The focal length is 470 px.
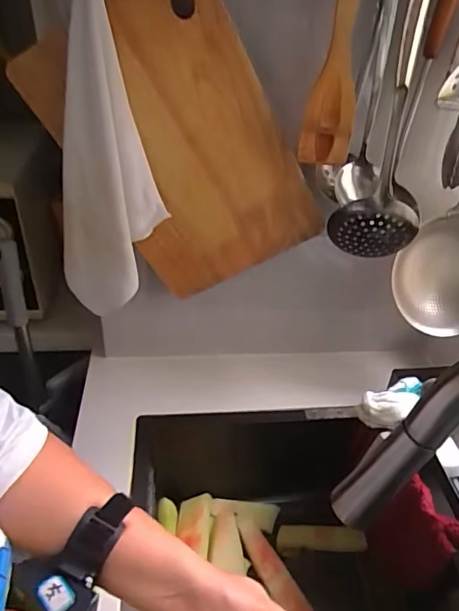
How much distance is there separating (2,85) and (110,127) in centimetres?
43.8

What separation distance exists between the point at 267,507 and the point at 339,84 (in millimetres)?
635

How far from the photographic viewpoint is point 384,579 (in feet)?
2.257

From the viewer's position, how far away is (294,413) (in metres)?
0.720

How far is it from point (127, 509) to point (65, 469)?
0.210 feet

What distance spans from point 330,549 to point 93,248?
22.62 inches

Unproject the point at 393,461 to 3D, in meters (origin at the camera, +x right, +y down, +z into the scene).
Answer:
(0.107, 0.102, 0.300)

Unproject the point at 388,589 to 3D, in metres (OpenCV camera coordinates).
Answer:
(0.237, 0.425, 0.675)

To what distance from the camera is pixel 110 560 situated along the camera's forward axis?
391 millimetres

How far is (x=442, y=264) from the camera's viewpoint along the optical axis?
68.7 cm

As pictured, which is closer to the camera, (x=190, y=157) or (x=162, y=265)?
(x=190, y=157)

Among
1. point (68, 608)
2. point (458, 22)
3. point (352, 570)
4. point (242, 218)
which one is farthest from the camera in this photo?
point (352, 570)

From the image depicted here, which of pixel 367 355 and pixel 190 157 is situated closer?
pixel 190 157

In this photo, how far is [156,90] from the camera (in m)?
0.562

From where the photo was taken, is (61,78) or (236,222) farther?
(236,222)

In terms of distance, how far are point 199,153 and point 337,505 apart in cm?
44.6

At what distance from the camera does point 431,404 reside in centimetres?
28.1

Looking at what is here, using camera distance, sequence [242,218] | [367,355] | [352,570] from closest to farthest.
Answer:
[242,218], [352,570], [367,355]

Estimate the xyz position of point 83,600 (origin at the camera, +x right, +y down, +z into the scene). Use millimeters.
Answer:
(-112, 228, 367)

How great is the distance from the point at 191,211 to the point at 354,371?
385 mm

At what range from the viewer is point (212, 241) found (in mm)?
662

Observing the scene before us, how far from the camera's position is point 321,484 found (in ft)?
2.642

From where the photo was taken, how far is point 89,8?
48.3 centimetres
